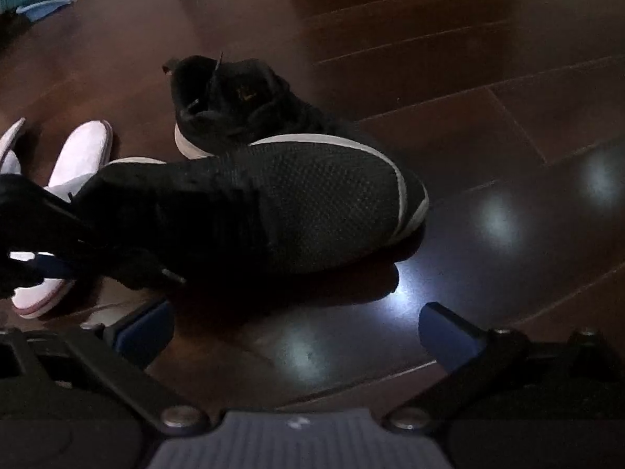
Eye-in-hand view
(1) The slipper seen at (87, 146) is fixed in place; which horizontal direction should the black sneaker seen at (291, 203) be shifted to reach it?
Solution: Left
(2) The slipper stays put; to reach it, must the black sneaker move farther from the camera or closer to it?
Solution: Farther
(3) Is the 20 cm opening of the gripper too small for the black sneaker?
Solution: No
